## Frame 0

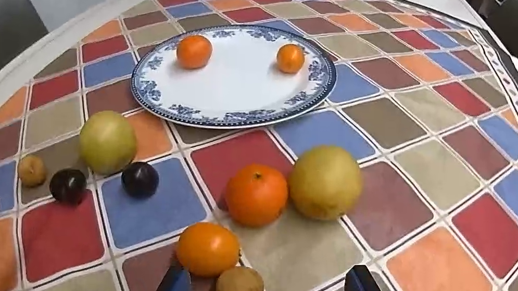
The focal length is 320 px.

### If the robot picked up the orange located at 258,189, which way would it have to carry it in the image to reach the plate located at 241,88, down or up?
Up.

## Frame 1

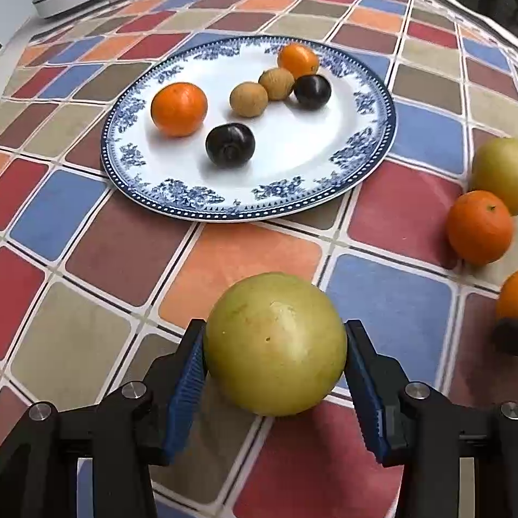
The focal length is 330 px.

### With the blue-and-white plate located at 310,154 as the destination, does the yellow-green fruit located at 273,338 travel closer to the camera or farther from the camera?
Farther.

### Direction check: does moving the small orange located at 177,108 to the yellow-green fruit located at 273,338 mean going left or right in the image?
Right.

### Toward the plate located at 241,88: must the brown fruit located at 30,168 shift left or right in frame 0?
Right.

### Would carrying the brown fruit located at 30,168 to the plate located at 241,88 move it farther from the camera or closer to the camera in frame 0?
Farther.

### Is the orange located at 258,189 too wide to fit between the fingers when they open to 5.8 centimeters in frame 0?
Nope.

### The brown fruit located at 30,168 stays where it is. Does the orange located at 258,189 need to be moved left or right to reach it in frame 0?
Left.

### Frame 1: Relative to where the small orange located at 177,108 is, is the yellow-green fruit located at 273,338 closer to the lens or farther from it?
Closer.

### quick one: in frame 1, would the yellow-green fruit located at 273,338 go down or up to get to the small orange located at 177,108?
Up.

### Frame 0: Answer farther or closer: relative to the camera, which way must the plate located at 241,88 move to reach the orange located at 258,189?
Closer.

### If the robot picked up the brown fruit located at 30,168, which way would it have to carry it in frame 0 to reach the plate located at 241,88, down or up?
Up.

